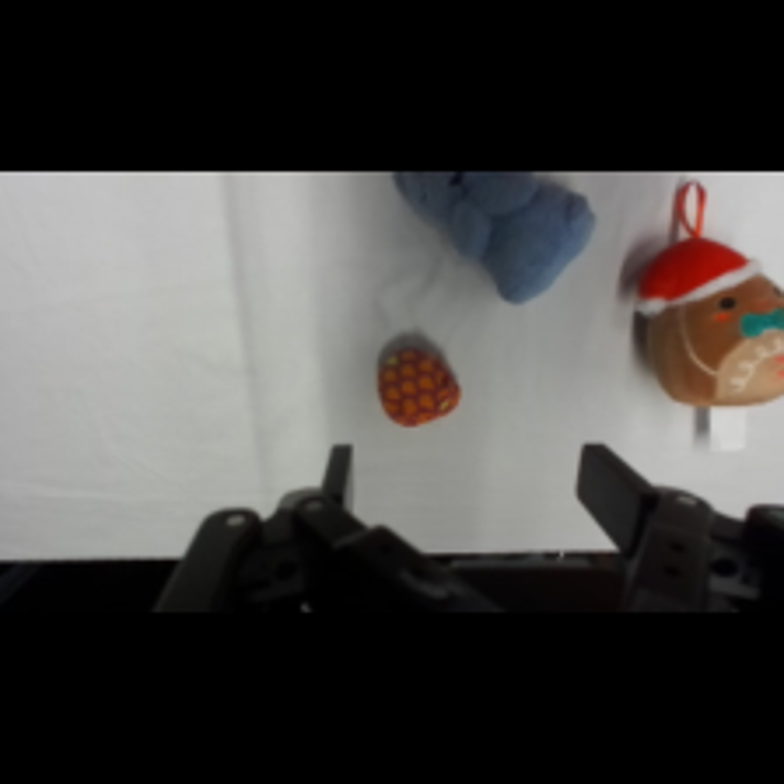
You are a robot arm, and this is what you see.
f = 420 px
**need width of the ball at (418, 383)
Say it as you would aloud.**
six centimetres

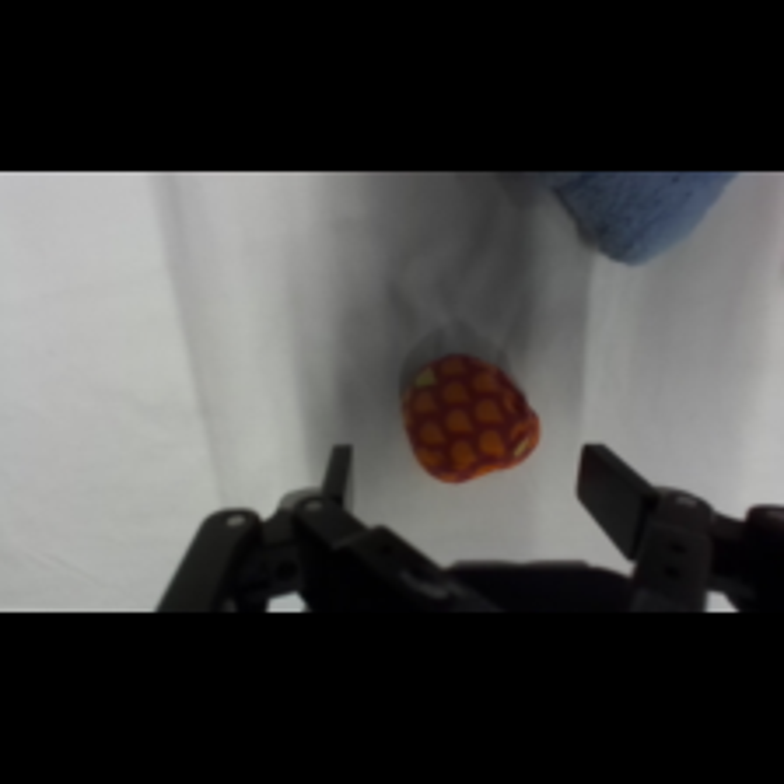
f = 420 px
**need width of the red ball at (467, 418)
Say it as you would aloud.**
six centimetres

